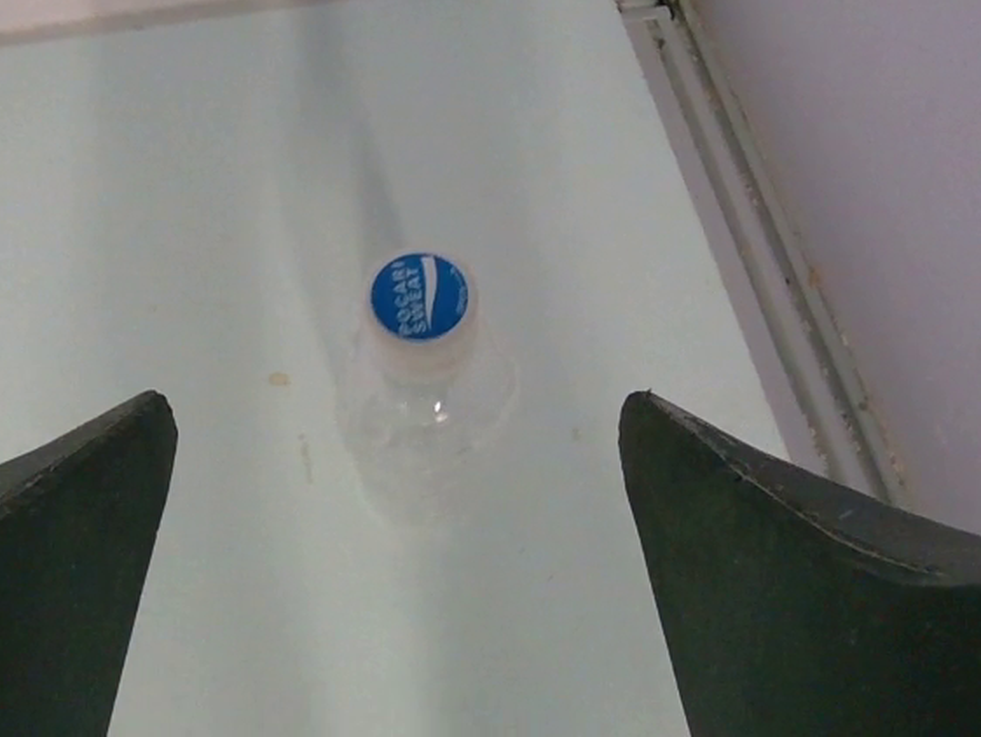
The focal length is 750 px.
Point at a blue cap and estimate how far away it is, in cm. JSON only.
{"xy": [419, 287], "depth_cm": 19.1}
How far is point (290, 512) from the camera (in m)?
0.376
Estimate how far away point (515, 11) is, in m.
0.519
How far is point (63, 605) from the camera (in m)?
0.103
